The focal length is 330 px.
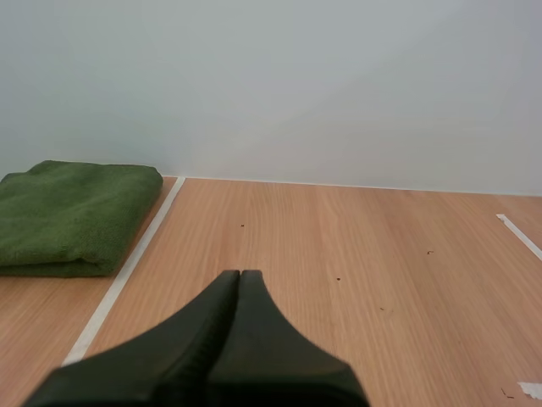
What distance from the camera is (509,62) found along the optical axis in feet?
1.302

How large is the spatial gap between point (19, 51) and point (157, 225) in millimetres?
277

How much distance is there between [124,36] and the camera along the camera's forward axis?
390mm

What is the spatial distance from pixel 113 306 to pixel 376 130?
373mm

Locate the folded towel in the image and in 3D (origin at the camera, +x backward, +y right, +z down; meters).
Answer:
(72, 216), at (-0.332, -0.208, 0.016)

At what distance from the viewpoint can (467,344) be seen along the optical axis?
10.38 inches

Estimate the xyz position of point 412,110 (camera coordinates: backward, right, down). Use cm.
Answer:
(-43.2, 17.8, -12.0)

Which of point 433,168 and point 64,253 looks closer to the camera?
point 64,253

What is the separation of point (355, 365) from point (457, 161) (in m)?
0.351

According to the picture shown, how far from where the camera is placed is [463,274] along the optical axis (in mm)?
337

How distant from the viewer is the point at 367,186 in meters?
0.495

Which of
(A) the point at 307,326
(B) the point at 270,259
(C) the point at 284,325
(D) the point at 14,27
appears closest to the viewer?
(C) the point at 284,325

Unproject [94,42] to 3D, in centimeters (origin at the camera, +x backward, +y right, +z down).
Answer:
(-39.5, -22.1, -19.2)

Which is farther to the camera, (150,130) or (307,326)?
(150,130)

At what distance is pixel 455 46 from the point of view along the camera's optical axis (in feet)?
1.274

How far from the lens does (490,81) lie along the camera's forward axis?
0.409m

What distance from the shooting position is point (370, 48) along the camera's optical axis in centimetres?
39.3

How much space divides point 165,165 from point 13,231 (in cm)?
20.9
